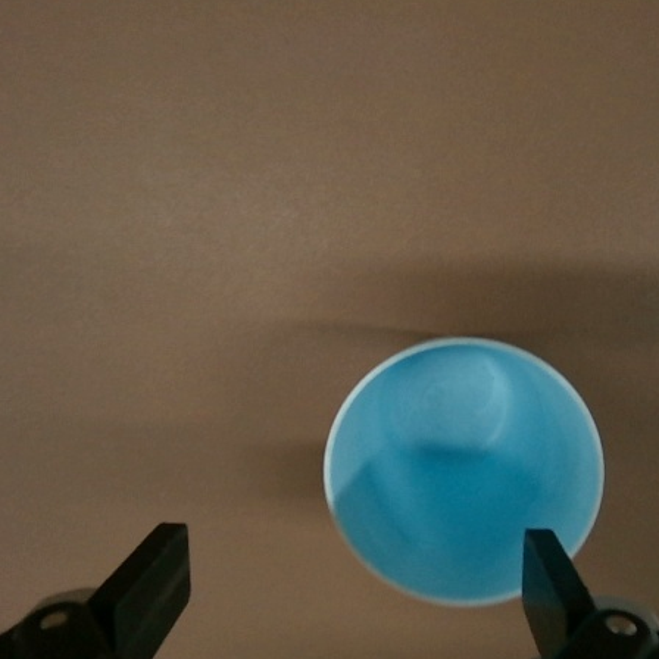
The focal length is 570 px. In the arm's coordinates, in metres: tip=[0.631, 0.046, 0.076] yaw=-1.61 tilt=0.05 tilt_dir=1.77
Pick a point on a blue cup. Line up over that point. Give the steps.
Blue cup: pixel (465, 446)
Going straight down, the gripper lands at: (363, 529)
Offset right in the image: about 0.037 m
Offset up in the image: about 0.008 m
Image right, in the arm's axes = (cos(yaw), sin(yaw)) = (cos(-1.61), sin(-1.61)) = (-0.039, -0.999)
Image up, in the arm's axes = (-sin(yaw), cos(yaw)) = (0.999, -0.039)
Move = offset right * image right + offset up * image up = 0.037 * (-0.039, -0.999) + 0.008 * (0.999, -0.039) = (0.007, -0.037) m
Target = tip + move = (0.631, 0.046) + (0.007, -0.037) = (0.638, 0.009) m
Length of the move = sqrt(0.007^2 + (-0.037)^2) = 0.038 m
Lined up before the move (within 0.02 m)? 0.038 >= 0.02, so no
